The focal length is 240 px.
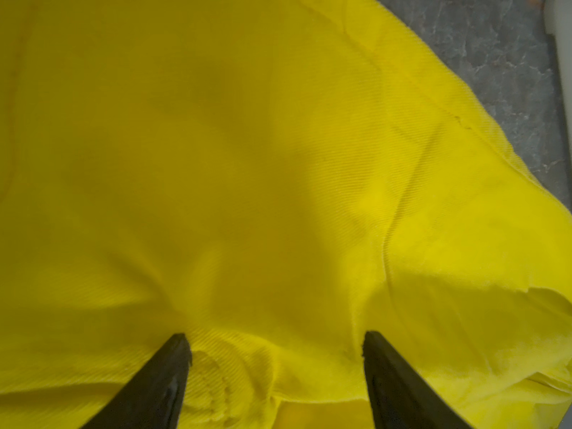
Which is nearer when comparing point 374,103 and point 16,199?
point 16,199

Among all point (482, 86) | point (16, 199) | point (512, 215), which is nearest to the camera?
point (16, 199)

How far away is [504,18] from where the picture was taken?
143 mm

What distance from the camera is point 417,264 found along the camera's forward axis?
0.15 meters

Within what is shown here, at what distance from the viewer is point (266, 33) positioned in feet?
0.28

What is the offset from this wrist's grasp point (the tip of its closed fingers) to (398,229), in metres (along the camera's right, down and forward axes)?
(0.068, -0.042, 0.043)

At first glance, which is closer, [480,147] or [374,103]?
[374,103]

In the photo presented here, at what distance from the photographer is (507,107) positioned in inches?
6.59

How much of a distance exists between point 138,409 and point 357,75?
0.423 ft

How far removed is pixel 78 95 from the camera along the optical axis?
0.07m

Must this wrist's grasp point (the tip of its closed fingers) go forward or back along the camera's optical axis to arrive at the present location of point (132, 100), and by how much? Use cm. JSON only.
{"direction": "back", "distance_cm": 1.9}

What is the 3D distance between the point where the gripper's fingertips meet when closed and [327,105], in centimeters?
9.3

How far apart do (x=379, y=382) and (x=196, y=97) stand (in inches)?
4.43

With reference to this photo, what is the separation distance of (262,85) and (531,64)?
0.19 m

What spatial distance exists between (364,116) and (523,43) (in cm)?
13.5

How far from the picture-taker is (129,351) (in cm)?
8.4

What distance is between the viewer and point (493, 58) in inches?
5.85

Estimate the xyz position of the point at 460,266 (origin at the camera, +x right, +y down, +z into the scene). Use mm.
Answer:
(120, 33, 176)

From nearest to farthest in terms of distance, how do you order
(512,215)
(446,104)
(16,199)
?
(16,199)
(446,104)
(512,215)

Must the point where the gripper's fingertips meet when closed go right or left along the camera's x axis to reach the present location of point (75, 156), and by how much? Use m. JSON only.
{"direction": "left", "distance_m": 0.062}

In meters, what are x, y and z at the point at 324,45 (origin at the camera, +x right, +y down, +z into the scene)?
(0.014, -0.061, 0.093)

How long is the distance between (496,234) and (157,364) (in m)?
0.23

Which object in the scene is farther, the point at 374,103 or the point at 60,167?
the point at 374,103

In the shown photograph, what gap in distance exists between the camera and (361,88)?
0.10 meters

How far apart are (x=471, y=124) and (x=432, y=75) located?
0.130ft

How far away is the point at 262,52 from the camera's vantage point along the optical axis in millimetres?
86

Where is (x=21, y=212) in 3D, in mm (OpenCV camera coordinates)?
(-86, -1, 72)
